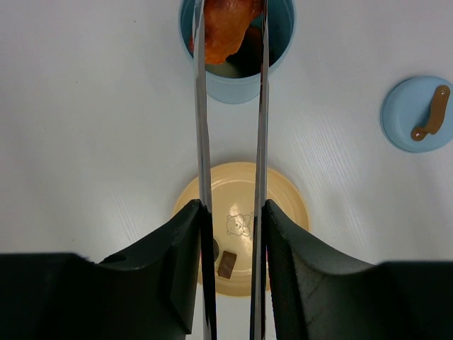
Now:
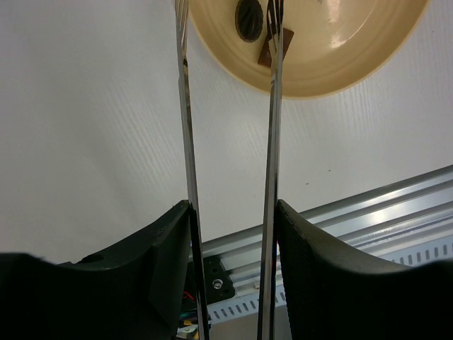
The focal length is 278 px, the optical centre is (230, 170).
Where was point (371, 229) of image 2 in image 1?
out of view
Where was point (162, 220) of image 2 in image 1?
on the gripper
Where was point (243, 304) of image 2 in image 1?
out of view
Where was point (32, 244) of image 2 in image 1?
out of view
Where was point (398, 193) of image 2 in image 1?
out of view
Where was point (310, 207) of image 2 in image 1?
out of view
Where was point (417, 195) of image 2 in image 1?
out of view
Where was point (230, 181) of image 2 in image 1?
out of view
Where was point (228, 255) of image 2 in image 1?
out of view
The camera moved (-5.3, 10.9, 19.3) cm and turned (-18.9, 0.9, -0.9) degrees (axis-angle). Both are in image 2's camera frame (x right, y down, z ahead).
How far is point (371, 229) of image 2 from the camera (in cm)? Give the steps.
Same point in image 1: out of view, so can't triangulate
Estimated depth ~ 33.9 cm
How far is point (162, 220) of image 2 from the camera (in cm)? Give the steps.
Same point in image 1: it moves with the camera, so can't triangulate
Estimated depth ~ 11.1 cm
